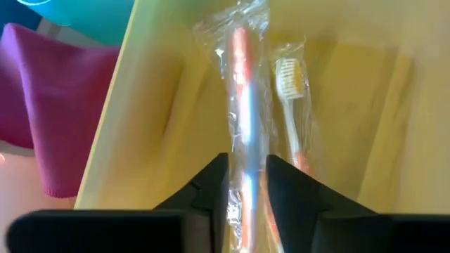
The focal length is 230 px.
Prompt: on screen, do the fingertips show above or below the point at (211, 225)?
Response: above

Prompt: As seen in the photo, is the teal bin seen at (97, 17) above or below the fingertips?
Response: above

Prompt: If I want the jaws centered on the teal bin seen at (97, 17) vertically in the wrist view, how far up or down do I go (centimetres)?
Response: up 7.3

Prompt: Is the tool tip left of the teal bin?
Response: no

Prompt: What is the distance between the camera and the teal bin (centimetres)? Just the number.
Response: 14.3

